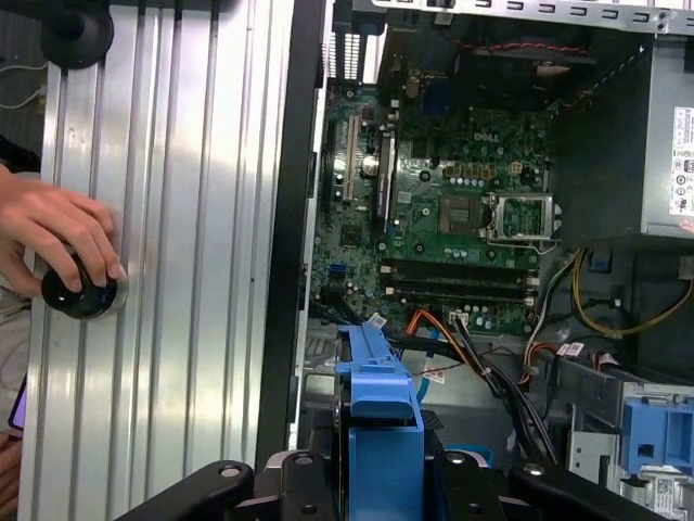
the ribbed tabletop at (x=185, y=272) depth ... 18.1 inches
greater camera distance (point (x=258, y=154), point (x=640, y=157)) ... point (x=258, y=154)
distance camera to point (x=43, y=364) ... 18.0 inches
